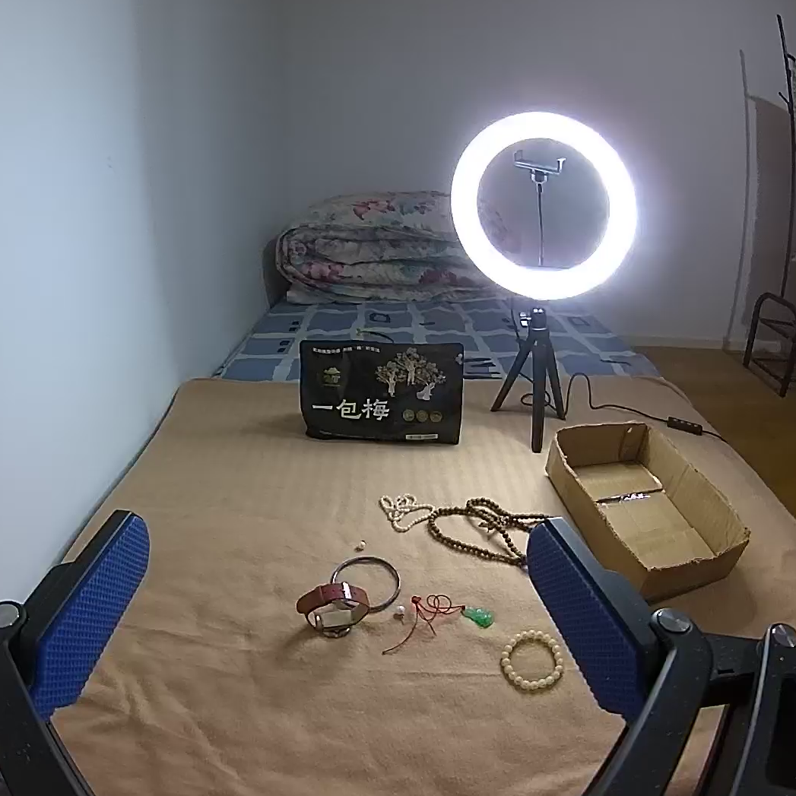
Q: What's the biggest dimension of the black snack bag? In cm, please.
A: Looks like 23.5 cm.
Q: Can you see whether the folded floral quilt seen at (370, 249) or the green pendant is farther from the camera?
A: The folded floral quilt is more distant.
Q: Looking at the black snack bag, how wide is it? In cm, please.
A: That'd be about 14.3 cm.
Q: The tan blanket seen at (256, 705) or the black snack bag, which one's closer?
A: The closer one is the tan blanket.
